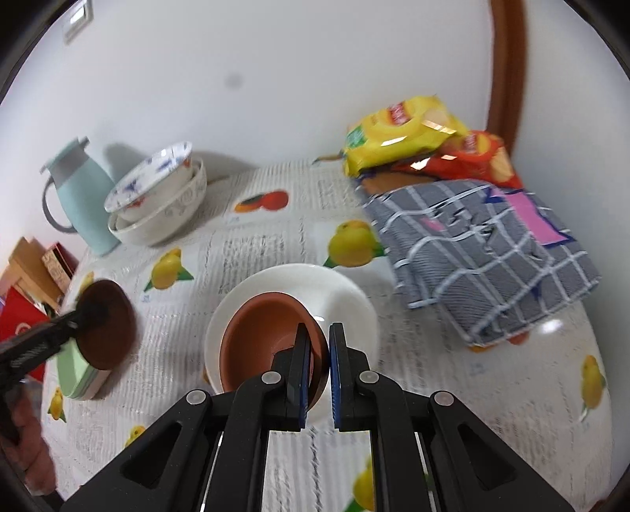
What's the camera's distance to pixel (157, 131) in centimetres?
32.8

Measured from the camera, is pixel (510, 320) farther than pixel (336, 386)? (yes/no)
yes

What's the camera depth reading for pixel (470, 420) in centimetres?
5.2

What's the range from the camera to pixel (345, 84) in centimetres?
32.5

